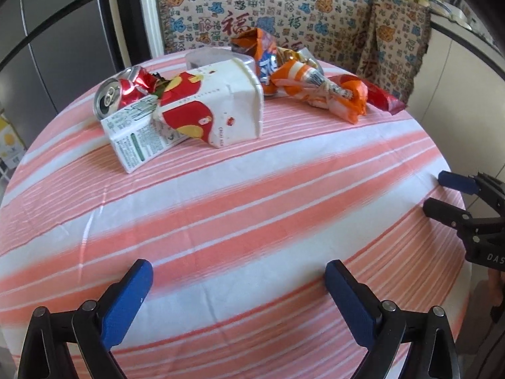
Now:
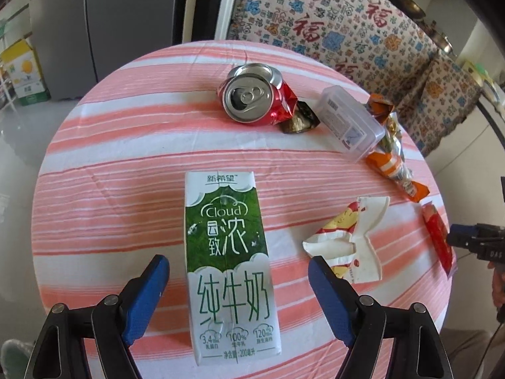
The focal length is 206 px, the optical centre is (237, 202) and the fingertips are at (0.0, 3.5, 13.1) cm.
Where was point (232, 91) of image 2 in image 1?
[99, 101]
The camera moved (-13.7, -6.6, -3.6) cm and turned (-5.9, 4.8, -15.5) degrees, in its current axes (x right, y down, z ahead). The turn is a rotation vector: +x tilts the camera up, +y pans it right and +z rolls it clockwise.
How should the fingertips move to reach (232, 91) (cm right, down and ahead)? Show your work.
Match in image 1: (99, 101)
Lens distortion: too large to triangulate
Estimated depth ≈ 19.6 cm
Right of the camera ≈ -0.5 cm
Down from the camera ≈ -11.9 cm
From the fingertips = (right, down, depth) - fingertips = (-0.5, -11.9, 19.6) - (0.0, 3.5, 13.1) = (-0.5, -15.4, 6.5) cm
Between the fingers? no
